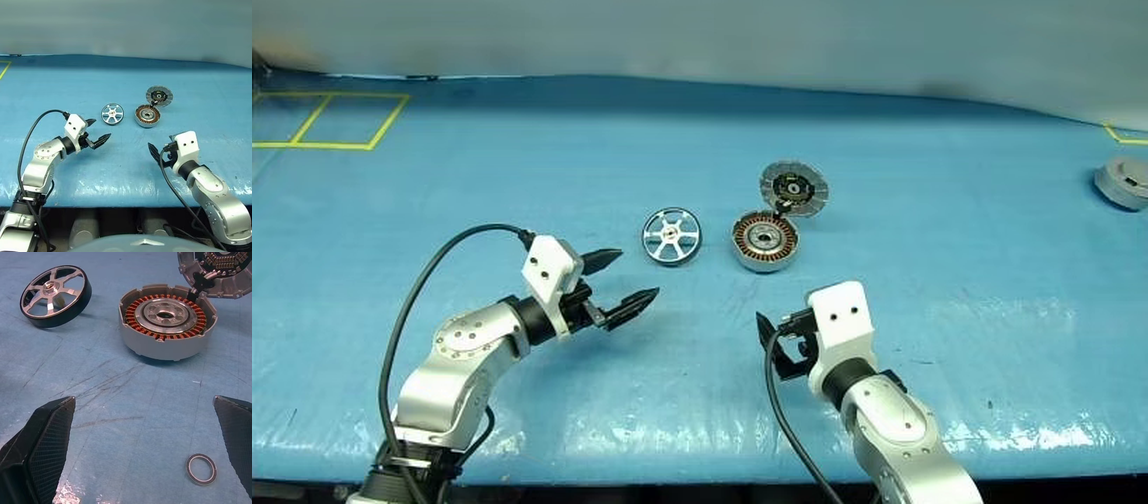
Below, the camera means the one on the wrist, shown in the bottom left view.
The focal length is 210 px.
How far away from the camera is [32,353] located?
0.726 feet

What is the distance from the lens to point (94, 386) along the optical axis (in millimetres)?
196

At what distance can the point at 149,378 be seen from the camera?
20.5 centimetres

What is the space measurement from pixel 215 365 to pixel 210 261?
0.104 m

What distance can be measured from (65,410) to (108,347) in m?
0.147

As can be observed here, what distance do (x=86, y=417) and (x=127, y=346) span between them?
0.096m

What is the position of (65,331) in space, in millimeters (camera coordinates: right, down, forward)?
(-72, -56, 247)

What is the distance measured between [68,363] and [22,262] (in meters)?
0.267

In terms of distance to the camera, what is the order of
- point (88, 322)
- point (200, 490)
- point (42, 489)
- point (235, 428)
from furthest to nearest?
point (88, 322) > point (200, 490) > point (235, 428) > point (42, 489)

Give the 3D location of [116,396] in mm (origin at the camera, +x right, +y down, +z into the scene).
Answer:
(-8, 17, 191)

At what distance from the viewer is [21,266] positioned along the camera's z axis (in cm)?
35.1

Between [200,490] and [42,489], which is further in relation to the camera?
[200,490]

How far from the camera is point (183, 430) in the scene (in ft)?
0.563

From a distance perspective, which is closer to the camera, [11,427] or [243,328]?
[11,427]

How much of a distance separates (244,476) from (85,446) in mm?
109

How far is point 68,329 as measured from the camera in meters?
0.248

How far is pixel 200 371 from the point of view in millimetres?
213

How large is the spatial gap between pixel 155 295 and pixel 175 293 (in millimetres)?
24

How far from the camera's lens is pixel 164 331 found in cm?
20.5

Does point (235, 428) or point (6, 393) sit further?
point (6, 393)

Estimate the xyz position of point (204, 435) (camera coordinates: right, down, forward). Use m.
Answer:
(0.063, 0.046, 0.170)

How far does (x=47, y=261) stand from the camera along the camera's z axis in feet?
1.197

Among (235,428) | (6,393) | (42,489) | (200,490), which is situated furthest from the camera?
(6,393)
